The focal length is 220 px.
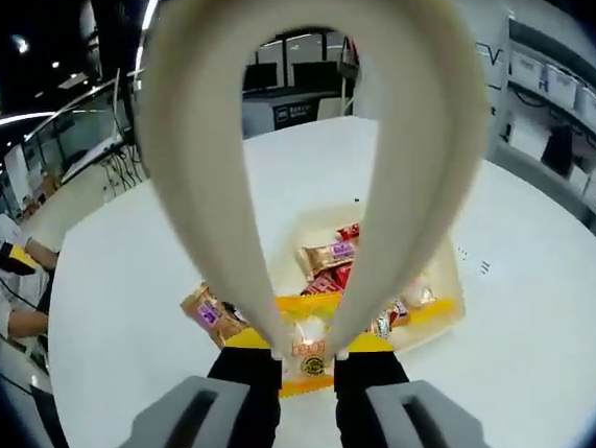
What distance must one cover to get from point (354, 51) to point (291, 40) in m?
1.919

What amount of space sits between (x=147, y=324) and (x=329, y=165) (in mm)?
445

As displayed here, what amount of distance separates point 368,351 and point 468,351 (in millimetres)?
172

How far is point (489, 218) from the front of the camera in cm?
30.0

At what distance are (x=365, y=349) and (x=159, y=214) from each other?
417mm

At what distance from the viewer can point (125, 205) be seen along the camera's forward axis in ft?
1.348

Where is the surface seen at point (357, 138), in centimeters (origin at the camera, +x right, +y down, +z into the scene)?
(18.6, -27.1, 64.2)

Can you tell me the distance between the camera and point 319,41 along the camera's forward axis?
263.2 centimetres

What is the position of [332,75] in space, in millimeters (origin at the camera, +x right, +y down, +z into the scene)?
(428, -1915, 2350)

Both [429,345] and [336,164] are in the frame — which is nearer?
[429,345]

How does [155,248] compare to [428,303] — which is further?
[155,248]

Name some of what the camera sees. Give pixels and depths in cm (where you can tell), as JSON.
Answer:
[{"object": "tray", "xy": [445, 279], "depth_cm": 19.6}, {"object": "small packet", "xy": [311, 351]}]

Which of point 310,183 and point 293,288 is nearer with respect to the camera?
point 293,288

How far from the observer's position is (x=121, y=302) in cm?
20.9

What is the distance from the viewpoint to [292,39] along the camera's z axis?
9.454ft

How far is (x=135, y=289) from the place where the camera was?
0.745ft

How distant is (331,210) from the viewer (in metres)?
0.289

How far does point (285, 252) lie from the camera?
0.272 metres
